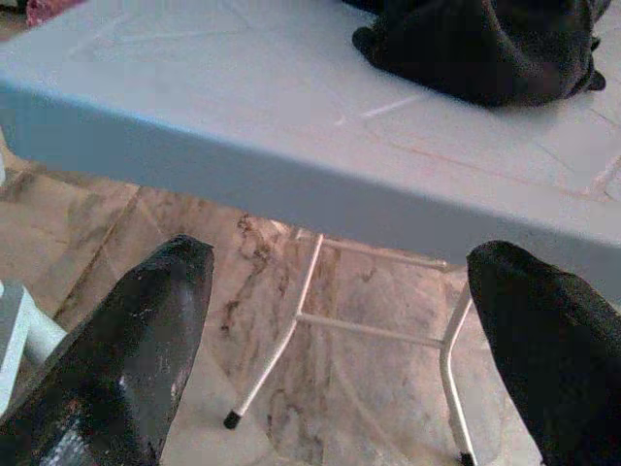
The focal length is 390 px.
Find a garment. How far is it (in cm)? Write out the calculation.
Location: (486, 52)
Opposite edges: (362, 52), (591, 52)
Size in the image = 591 - 362 = 229 px
Real size ~ 15.3 cm
Depth = focal length * real size / size in the image = 390 * 15.3 / 229 = 26.1 cm
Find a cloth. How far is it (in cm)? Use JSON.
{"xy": [553, 332], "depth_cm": 6.9}
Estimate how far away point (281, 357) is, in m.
0.91
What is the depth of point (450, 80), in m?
0.26
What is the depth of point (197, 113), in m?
0.18
